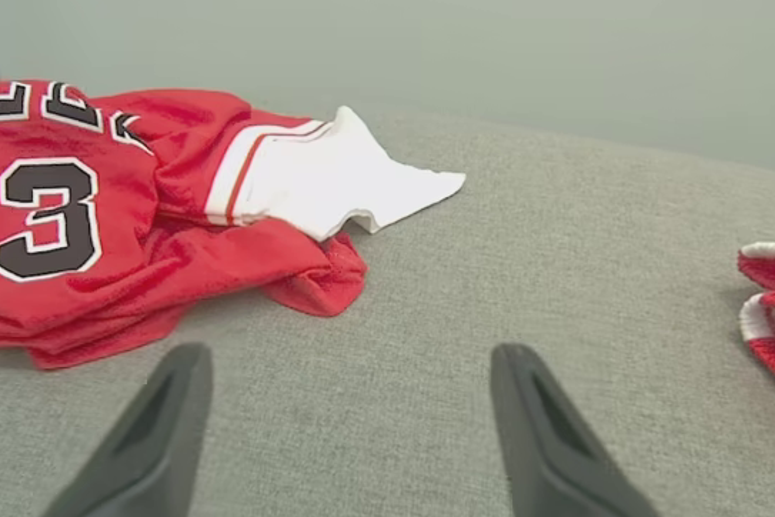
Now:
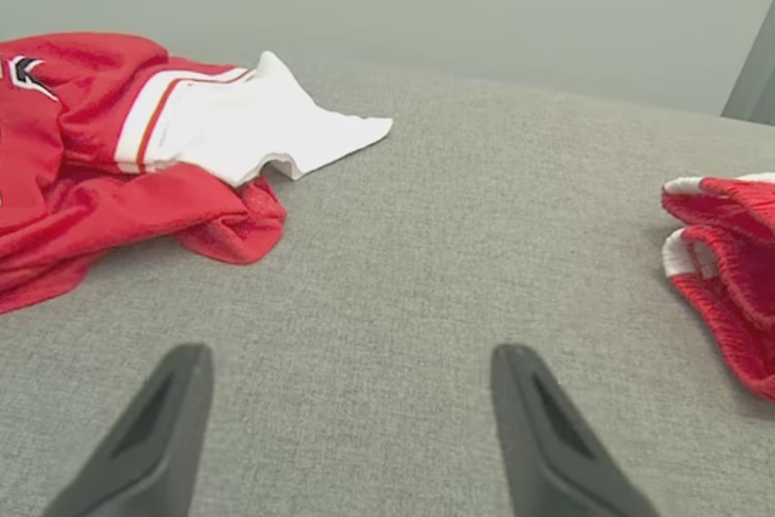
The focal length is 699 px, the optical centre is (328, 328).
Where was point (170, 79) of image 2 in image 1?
[256, 134]
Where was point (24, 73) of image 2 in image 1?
[123, 128]
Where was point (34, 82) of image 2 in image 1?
[132, 137]
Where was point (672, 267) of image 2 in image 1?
[750, 331]
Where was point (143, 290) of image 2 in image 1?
[232, 340]
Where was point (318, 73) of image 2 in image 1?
[391, 126]
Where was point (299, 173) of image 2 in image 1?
[376, 227]
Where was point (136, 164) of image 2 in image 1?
[225, 217]
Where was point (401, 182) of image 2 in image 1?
[476, 237]
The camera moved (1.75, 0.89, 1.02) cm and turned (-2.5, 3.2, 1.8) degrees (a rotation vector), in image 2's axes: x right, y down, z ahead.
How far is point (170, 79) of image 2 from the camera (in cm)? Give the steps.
Match in image 1: (256, 134)
Lens distortion: small
Corrected for the turn = (256, 134) rotated by (2.5, -3.2, -1.8) degrees = (208, 102)
Shift in x = 208 − 170 = 38 px
Pixels from centre = 208 − 328 = -120 px
Depth = (focal length × move right − pixels from centre × move ahead) ÷ shift = (699 × 1.75 − (-120) × 1.02) ÷ 38 = (1223.25 − (-122.4)) ÷ 38 = 1345.65 ÷ 38 = 35.4 cm
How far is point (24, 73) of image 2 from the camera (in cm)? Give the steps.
Match in image 1: (123, 128)
Lens distortion: small
Corrected for the turn = (123, 128) rotated by (2.5, -3.2, -1.8) degrees = (70, 98)
Shift in x = 70 − 24 = 46 px
Pixels from centre = 70 − 328 = -258 px
Depth = (focal length × move right − pixels from centre × move ahead) ÷ shift = (699 × 1.75 − (-258) × 1.02) ÷ 46 = (1223.25 − (-263.16)) ÷ 46 = 1486.41 ÷ 46 = 32.3 cm
